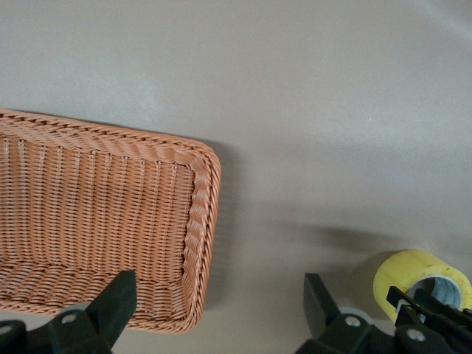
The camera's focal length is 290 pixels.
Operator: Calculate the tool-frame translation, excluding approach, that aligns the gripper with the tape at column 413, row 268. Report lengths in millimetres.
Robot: Right by 242 millimetres, then down by 73 millimetres.
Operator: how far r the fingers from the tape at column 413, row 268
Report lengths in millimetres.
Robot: Around 326 millimetres.
